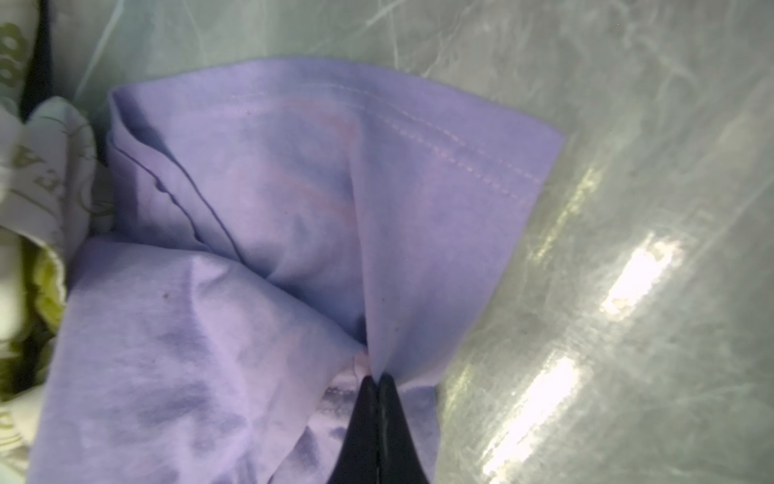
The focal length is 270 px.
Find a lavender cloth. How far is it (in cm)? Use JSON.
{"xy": [326, 192], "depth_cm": 10.9}
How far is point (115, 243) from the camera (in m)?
0.133
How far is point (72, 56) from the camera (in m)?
0.161
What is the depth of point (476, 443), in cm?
10.9
